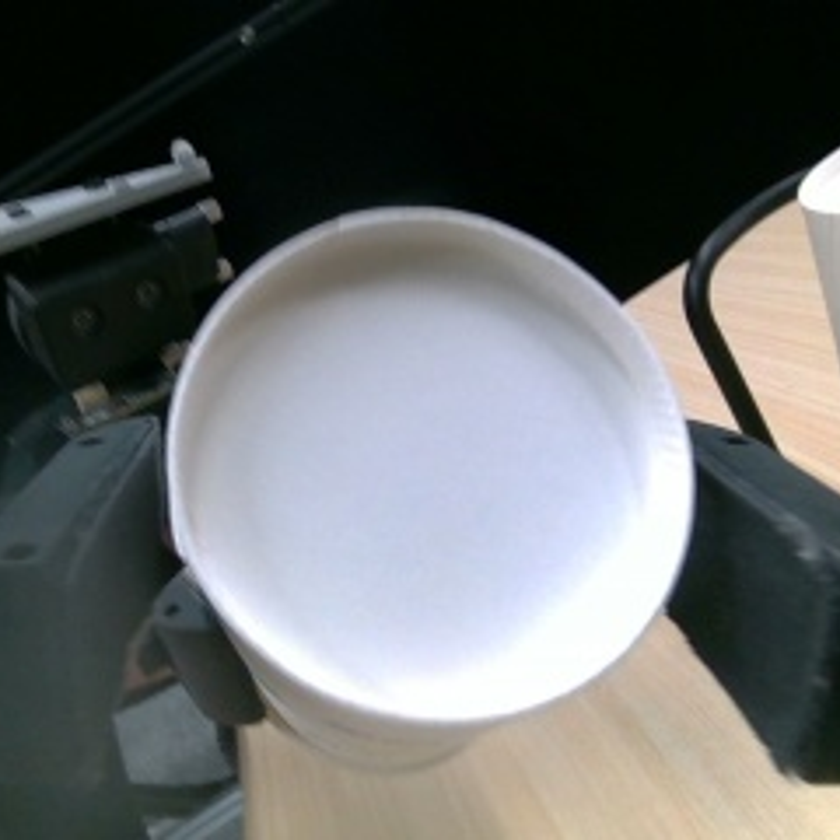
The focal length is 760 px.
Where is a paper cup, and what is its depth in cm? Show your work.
Position in the image: (432, 446)
Edges: (208, 593), (646, 343)
Span in the image = sqrt((646 - 208)^2 + (593 - 343)^2) = 504 px
Actual span: about 5.4 cm
Distance from the camera = focal length * actual span / span in the image = 760 * 5.4 / 504 = 8.1 cm
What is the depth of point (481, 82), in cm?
98.1
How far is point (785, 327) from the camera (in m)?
0.386
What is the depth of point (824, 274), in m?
0.169
